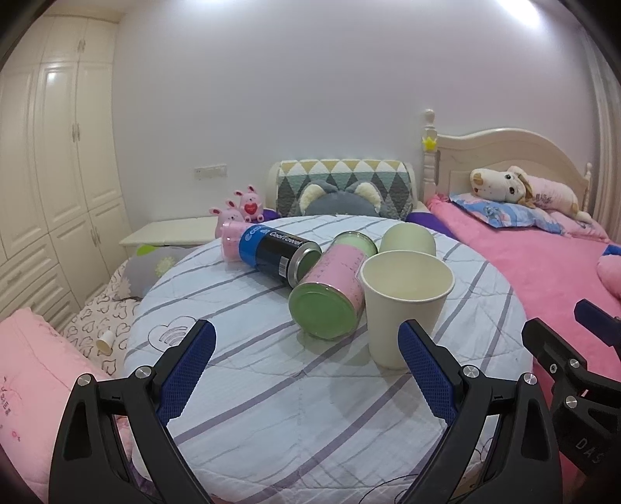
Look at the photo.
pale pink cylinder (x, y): (231, 242)
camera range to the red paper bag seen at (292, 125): not in the image
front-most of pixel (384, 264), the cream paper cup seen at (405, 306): the cream paper cup seen at (405, 306)
